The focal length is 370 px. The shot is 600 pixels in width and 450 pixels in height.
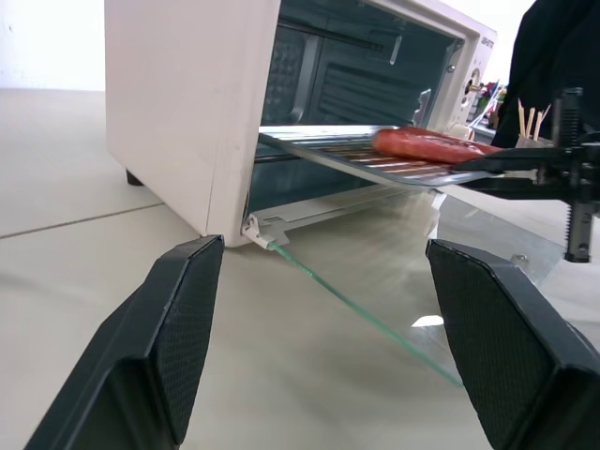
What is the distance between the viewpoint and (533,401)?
0.06 meters

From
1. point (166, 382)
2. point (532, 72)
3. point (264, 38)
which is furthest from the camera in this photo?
point (532, 72)

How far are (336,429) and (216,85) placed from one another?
0.634 ft

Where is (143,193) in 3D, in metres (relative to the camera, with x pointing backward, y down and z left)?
(-0.324, -0.029, 0.137)

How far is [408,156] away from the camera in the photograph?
0.28 meters

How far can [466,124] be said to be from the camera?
0.43 meters

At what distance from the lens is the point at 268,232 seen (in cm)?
24.1

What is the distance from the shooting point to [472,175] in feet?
0.79

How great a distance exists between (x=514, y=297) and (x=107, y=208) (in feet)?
0.97

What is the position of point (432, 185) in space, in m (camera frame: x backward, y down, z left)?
(-0.195, -0.022, -0.070)

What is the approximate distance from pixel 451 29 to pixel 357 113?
148 millimetres

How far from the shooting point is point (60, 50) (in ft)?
1.85

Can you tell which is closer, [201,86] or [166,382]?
[166,382]

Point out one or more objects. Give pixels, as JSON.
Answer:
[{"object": "oven", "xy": [187, 104]}]

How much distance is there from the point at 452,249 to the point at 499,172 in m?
0.19

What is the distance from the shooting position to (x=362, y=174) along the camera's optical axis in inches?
7.85

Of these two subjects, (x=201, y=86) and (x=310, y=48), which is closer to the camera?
(x=201, y=86)

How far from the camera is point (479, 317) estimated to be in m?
0.07
